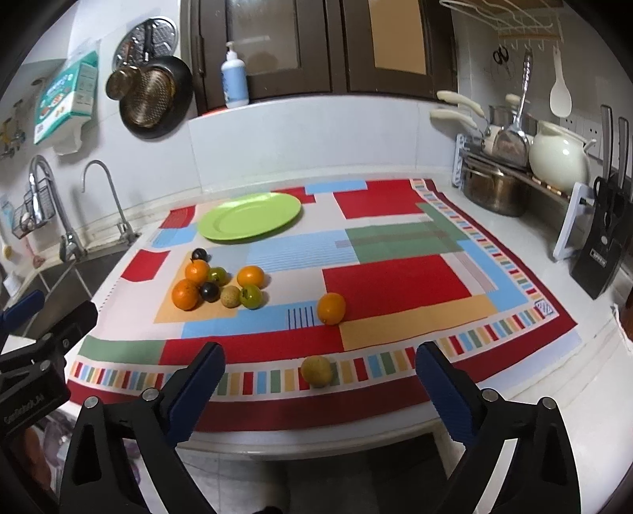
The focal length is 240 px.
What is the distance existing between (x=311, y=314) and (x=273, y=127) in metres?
0.465

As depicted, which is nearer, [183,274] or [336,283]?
[336,283]

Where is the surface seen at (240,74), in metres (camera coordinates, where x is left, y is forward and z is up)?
(0.187, 0.411, 0.465)

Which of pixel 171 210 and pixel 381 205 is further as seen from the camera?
pixel 171 210

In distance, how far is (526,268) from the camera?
0.998 feet

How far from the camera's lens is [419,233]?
1.322 ft

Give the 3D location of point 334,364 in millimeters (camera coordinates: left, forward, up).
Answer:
(-14, 220, -88)

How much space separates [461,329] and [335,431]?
0.174 m

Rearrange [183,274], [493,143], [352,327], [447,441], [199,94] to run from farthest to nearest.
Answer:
[199,94], [493,143], [183,274], [352,327], [447,441]

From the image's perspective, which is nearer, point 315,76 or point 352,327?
point 352,327

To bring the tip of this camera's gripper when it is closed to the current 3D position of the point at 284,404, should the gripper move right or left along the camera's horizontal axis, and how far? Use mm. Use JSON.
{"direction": "left", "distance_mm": 32}

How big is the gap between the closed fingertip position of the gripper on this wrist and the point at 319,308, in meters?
0.124

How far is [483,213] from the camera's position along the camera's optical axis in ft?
1.563

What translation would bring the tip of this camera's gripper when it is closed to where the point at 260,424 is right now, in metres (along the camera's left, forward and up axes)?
(0.051, 0.043, -0.092)

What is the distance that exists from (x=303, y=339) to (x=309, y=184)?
1.459 feet

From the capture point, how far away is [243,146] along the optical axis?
1.697ft

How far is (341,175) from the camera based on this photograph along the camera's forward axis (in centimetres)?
58.2

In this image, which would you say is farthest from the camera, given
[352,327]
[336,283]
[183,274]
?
[183,274]

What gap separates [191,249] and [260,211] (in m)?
0.171

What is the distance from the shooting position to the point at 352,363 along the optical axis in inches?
8.60

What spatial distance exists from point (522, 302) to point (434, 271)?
143 mm

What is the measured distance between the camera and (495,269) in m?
0.311

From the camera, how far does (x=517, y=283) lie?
0.280 m

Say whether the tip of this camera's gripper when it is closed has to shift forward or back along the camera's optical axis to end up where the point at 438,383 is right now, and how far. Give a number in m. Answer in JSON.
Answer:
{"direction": "back", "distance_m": 0.049}

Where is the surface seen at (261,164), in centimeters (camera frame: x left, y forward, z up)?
(14.6, 55.4, 26.8)

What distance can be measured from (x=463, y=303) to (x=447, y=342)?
0.071m

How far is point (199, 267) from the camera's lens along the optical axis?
1.021ft
